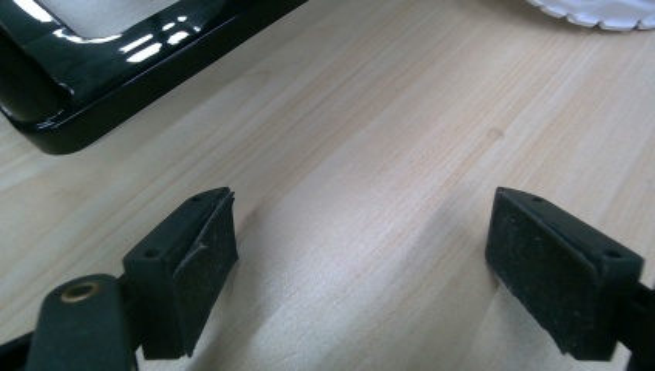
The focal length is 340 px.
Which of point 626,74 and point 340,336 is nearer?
point 340,336

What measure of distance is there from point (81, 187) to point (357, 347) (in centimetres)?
10.6

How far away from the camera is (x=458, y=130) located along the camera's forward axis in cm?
12.8

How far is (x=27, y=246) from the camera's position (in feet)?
0.34

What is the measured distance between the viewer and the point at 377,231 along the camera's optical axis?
0.11 meters

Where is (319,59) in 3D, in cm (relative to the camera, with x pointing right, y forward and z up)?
(-0.4, 14.6, 5.5)

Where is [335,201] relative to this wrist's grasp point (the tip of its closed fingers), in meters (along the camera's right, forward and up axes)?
(-0.007, 0.000, 0.002)

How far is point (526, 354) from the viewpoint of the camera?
0.09 metres

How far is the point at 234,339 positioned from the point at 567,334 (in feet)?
0.26

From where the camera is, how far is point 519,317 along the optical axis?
0.10 meters

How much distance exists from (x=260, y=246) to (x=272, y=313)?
0.068 ft

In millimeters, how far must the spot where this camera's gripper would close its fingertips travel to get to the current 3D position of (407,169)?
24

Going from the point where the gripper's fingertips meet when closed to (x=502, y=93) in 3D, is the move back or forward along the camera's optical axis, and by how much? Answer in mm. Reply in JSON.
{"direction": "forward", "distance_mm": 23}

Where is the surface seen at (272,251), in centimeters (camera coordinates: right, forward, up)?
(-1.7, 10.5, -2.0)

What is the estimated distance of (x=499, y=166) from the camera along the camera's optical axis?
120 millimetres

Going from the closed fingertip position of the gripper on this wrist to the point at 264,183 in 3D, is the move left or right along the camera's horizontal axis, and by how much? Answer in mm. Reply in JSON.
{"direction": "left", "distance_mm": 31}

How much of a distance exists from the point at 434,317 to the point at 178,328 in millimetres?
67

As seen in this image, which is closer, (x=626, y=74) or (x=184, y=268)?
(x=184, y=268)

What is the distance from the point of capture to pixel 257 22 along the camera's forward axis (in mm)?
151

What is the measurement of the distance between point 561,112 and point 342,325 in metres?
0.12

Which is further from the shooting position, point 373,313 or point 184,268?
point 373,313

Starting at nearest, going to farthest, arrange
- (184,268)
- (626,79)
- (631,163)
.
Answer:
(184,268), (631,163), (626,79)

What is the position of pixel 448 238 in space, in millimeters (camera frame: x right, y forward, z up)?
(38, 106, -17)

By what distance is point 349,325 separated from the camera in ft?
0.31

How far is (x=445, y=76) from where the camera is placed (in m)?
0.14

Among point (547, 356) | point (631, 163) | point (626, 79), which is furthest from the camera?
point (626, 79)

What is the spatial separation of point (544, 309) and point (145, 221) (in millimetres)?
114
